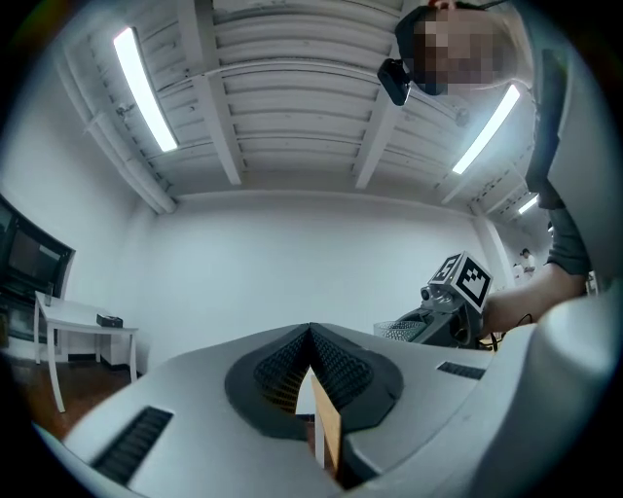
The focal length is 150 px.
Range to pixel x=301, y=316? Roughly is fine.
132 centimeters
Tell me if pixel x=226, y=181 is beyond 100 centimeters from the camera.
yes
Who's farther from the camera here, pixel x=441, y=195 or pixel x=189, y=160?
pixel x=441, y=195
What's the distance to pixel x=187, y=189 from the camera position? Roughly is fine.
178 centimeters
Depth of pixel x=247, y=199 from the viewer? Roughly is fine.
181 centimeters
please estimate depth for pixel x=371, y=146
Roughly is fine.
127 centimeters
